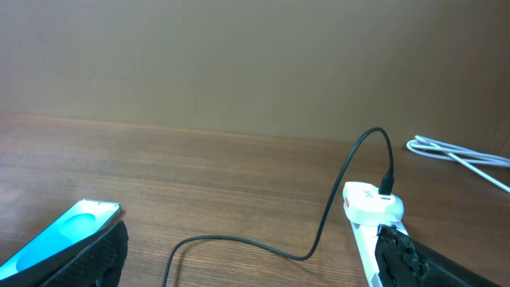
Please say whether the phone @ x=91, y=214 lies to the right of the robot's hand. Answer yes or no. No
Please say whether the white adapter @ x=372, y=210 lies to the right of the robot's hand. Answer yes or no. Yes
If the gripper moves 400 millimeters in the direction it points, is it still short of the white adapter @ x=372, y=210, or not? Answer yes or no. No
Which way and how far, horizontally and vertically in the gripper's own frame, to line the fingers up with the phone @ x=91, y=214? It's 22 centimeters left and 17 centimeters down in the gripper's frame.
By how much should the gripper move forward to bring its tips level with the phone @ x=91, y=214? Roughly 21 centimeters ahead of the tips.
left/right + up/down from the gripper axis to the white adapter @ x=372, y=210 Go 15 centimeters right and 14 centimeters down.
